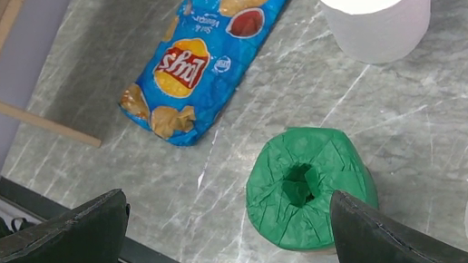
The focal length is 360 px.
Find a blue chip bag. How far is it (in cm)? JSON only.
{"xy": [219, 27], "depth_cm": 52.7}
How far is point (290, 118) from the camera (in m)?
0.461
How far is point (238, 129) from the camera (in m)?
0.494
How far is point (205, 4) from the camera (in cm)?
55.0
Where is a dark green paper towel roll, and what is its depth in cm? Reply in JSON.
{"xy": [307, 163], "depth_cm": 31.6}
